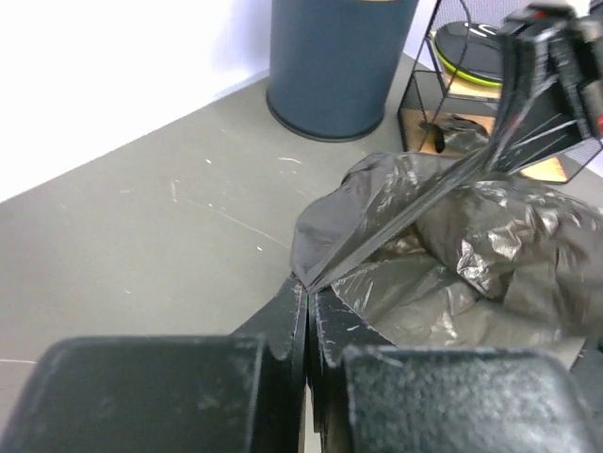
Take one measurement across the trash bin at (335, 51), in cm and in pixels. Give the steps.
Real size: about 20.5 cm
Edges: (270, 64), (394, 71)
Size in the image = sqrt((394 - 270)^2 + (71 - 64)^2) = 124 px
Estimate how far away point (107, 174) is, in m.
0.577
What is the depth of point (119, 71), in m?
0.557
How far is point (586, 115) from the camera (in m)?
0.266
